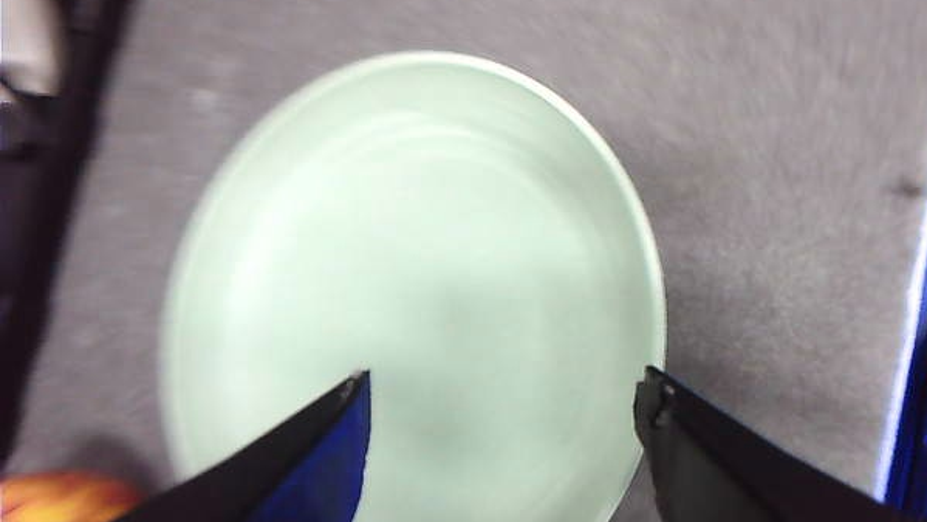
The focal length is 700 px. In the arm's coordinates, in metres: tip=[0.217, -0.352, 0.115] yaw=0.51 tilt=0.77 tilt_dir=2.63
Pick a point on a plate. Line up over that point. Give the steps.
Plate: pixel (420, 327)
Spot straight below the gripper: (656, 416)
Gap right in the picture ≈ -0.085 m
Gap up in the picture ≈ 0.034 m
Picture right, in the arm's axes = (cos(yaw), sin(yaw)) = (cos(0.51), sin(0.51)) = (0.873, 0.488)
Picture up, in the arm's axes = (-sin(yaw), cos(yaw)) = (-0.488, 0.873)
Move = gap right × picture right + gap up × picture up = -0.085 × (0.873, 0.488) + 0.034 × (-0.488, 0.873) = (-0.091, -0.012) m
New position = tip + move = (0.217, -0.352) + (-0.091, -0.012) = (0.126, -0.364) m
Length of the move = √((-0.091)² + (-0.012)²) = 0.092 m
Lined up to begin with (within 0.02 m)? 0.092 ≥ 0.02, so no
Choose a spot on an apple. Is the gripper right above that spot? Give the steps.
Apple: pixel (62, 502)
Spot straight below the gripper: (656, 416)
Gap right in the picture ≈ -0.215 m
Gap up in the picture ≈ -0.029 m
Picture right, in the arm's axes = (cos(yaw), sin(yaw)) = (cos(0.51), sin(0.51)) = (0.873, 0.488)
Picture up, in the arm's axes = (-sin(yaw), cos(yaw)) = (-0.488, 0.873)
Move = gap right × picture right + gap up × picture up = -0.215 × (0.873, 0.488) + (-0.029) × (-0.488, 0.873) = (-0.174, -0.130) m
New position = tip + move = (0.217, -0.352) + (-0.174, -0.130) = (0.043, -0.482) m
Length of the move = √((-0.174)² + (-0.130)²) = 0.217 m
Lined up (within 0.02 m)? 0.217 ≥ 0.02, so no
